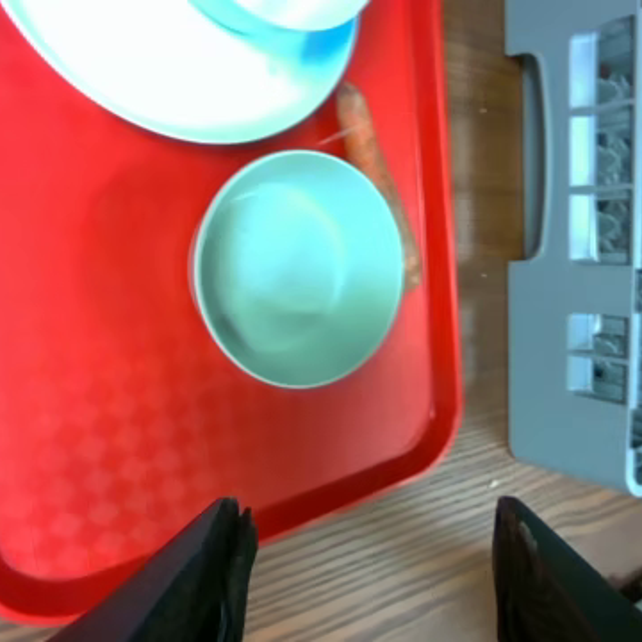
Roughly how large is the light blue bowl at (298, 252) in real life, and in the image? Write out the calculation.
True size ≈ 12.3 cm
Opposite edges: (297, 152), (297, 387)
Size in the image = 387 − 152 = 235 px
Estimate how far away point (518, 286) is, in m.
0.444
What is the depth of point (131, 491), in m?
0.300
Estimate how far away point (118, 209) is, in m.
0.282
